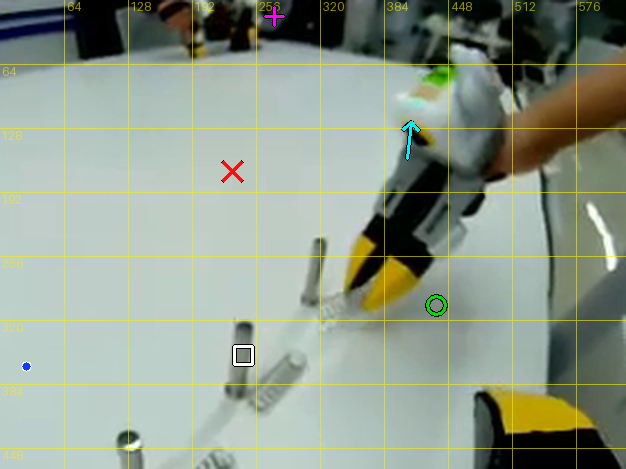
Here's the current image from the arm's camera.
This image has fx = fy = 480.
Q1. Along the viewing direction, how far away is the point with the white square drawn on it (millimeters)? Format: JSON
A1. {"value_mm": 278}

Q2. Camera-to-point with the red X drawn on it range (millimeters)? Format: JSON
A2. {"value_mm": 602}

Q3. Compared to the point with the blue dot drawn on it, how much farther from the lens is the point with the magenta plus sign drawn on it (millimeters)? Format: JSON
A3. {"value_mm": 2121}

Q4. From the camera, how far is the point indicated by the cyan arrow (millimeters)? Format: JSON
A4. {"value_mm": 320}

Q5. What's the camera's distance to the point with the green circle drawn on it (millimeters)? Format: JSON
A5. {"value_mm": 413}

